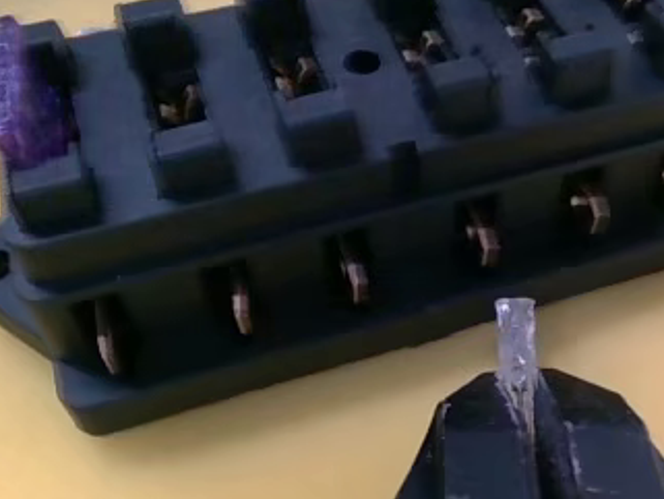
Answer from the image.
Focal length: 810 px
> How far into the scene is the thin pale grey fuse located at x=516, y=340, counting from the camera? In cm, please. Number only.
10.1
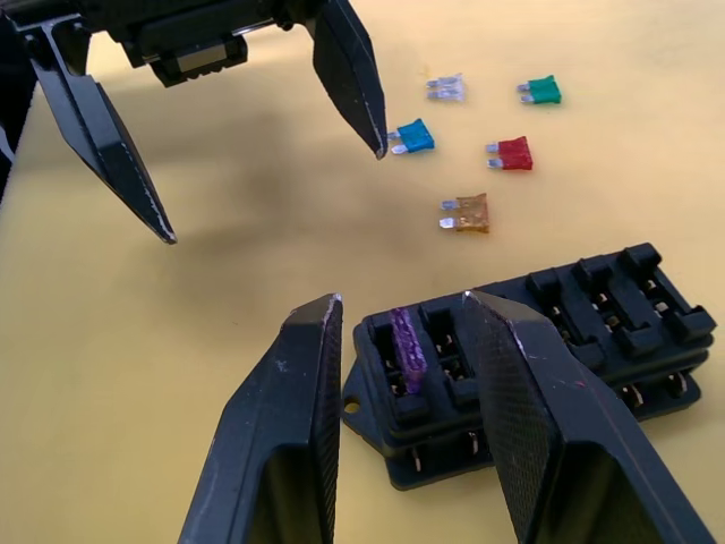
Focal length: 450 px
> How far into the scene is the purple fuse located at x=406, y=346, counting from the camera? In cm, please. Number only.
12.0
